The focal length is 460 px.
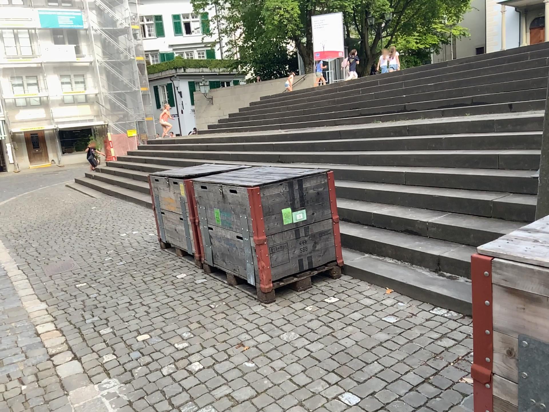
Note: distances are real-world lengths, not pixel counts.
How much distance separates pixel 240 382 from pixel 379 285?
5.06 feet

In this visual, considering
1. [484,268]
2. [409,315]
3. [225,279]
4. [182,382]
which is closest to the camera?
[484,268]

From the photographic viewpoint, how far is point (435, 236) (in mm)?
3803

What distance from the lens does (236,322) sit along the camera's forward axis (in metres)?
3.28

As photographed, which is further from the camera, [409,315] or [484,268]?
[409,315]

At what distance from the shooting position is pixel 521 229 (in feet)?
5.15

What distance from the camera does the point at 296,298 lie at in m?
3.57

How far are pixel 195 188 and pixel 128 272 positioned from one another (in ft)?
3.96

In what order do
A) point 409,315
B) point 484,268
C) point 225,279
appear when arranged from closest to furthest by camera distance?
point 484,268 < point 409,315 < point 225,279

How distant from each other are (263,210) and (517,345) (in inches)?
89.5

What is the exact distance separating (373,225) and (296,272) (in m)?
1.19

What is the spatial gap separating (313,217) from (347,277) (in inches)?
24.2

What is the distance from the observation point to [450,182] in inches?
171

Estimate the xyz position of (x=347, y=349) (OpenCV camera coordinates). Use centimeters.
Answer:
(46, 86, 273)

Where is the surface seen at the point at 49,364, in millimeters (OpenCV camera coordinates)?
(-1432, 1030, 2967)

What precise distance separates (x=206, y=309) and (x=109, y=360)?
0.85 m

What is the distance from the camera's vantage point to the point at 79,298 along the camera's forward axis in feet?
13.5

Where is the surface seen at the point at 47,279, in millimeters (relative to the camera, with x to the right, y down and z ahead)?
(-2319, 758, 4758)

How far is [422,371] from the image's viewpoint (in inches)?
95.2

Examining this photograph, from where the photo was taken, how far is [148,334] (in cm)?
323

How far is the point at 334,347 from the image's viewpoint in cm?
277

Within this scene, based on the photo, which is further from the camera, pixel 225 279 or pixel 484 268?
pixel 225 279
